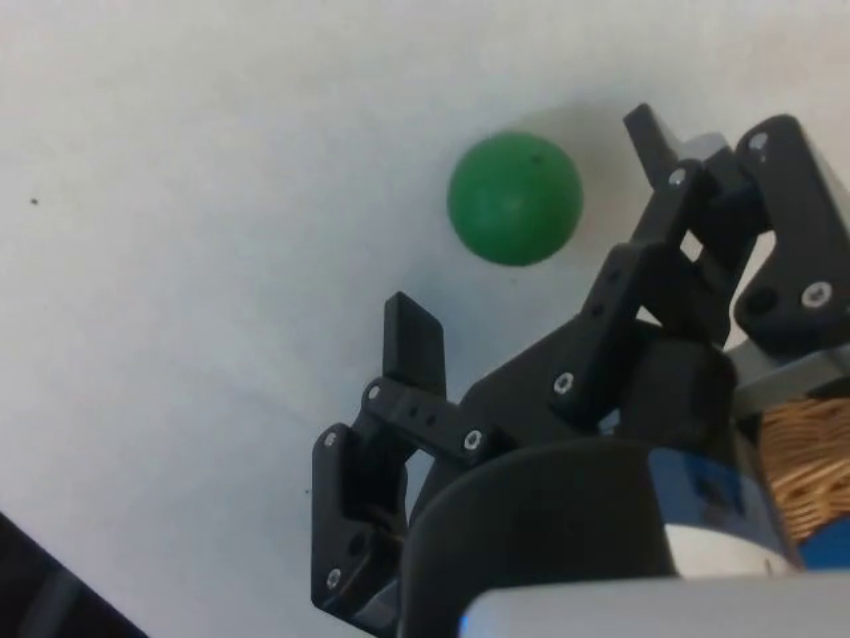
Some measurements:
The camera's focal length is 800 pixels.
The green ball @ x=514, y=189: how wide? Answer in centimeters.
4.2 cm
